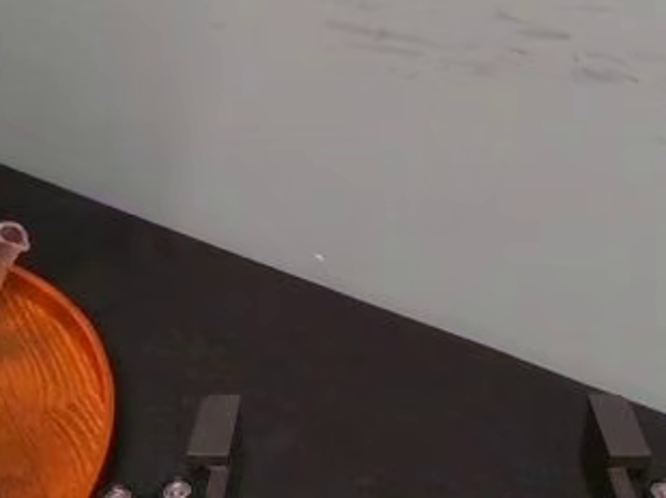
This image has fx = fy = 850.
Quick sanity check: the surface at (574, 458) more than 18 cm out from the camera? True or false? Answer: true
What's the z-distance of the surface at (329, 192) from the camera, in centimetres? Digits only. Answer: 51.8
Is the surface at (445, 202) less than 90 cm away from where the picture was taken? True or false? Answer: true
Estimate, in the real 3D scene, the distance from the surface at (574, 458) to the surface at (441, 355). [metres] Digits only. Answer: 0.098
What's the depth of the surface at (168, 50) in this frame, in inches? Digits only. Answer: 21.3
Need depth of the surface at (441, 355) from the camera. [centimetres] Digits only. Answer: 48.1
